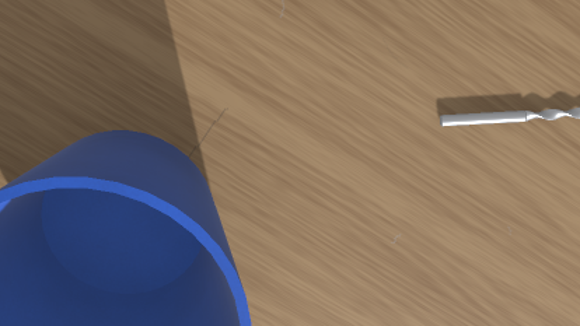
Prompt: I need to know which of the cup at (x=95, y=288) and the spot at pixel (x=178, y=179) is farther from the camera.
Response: cup at (x=95, y=288)

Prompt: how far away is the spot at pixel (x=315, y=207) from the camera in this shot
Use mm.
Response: 314

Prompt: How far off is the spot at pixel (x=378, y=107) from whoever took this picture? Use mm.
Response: 302

